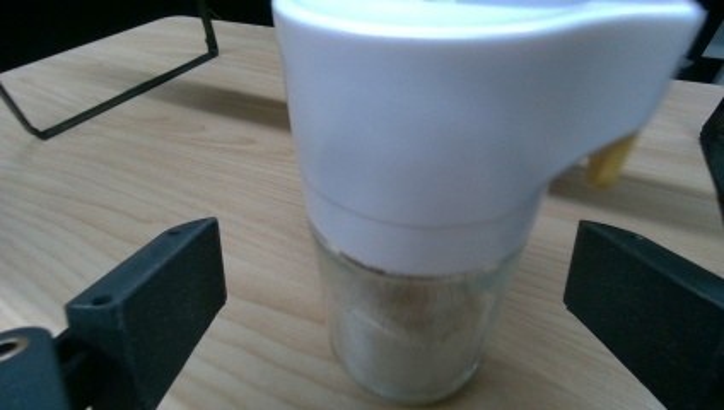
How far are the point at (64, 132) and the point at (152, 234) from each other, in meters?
The real-world distance between the point at (64, 132) and the point at (152, 234) is approximately 0.158 metres.

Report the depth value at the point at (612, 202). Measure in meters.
The point at (612, 202) sits 0.213 metres from the camera.

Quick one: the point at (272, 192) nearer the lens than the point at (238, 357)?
no

